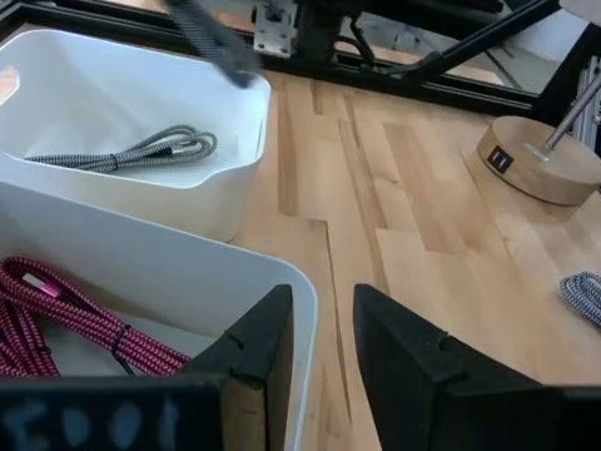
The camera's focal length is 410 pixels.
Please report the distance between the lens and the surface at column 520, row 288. 36.4 cm
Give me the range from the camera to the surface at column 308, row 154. 44.0 cm
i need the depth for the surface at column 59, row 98 34.4 cm
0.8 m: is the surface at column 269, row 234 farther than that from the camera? No
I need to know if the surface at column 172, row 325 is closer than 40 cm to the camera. Yes
